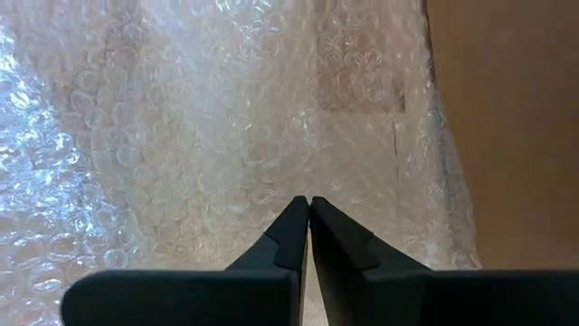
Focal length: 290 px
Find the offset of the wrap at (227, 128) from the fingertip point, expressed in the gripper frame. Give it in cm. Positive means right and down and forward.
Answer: -3.5, -2.8, 1.7
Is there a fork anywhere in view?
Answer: No, there is no fork in view.
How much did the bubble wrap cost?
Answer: I can't tell from the photo what the bubble wrap cost.
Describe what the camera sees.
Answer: A sheet of clear bubble wrap covers most of the view, with bright reflections on its left side. A plain brown surface shows along the right edge. The dark jaws of a gripper come in from the bottom, with their tips close together.
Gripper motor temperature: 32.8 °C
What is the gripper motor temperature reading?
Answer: The gripper motor temperature reads 32.8 °C.
